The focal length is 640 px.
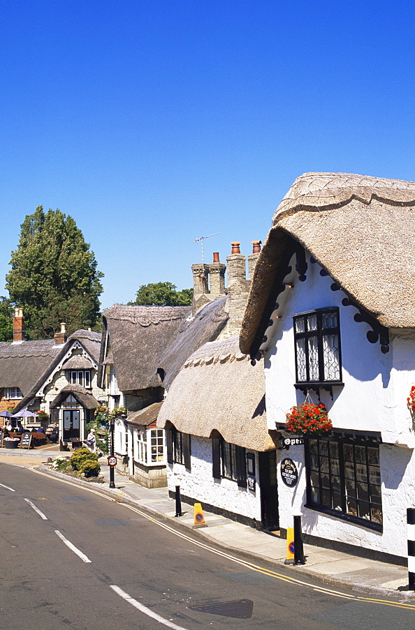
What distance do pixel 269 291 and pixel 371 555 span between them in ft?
21.7

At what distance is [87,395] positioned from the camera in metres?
49.8

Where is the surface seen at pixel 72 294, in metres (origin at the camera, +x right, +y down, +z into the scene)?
(-15.37, -2.31, 73.05)

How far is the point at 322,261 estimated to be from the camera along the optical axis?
45.4 ft

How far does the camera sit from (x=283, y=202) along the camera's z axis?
15576 millimetres

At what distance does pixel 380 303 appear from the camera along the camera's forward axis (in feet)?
41.2

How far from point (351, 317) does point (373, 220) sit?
90.3 inches

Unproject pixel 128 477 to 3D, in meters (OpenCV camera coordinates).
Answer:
(-3.93, 8.13, 32.25)

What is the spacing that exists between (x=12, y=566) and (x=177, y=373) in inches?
596

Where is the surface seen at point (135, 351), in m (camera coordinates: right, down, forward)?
(-3.88, 1.95, 34.51)

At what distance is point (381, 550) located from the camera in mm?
13497

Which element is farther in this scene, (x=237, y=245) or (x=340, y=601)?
(x=237, y=245)

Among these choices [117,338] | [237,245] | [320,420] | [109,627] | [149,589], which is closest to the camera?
[109,627]

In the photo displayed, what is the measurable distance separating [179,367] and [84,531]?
11817 mm

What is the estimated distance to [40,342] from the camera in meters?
59.0

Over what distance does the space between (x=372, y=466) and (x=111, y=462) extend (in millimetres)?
16835

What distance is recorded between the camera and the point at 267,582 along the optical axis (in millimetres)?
12770

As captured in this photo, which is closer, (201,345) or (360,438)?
(360,438)

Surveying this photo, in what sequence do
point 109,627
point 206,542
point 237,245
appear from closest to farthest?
point 109,627
point 206,542
point 237,245

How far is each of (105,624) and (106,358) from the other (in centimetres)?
2830

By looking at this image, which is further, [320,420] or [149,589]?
[320,420]

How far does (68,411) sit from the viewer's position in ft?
163

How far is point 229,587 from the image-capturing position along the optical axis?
12393mm
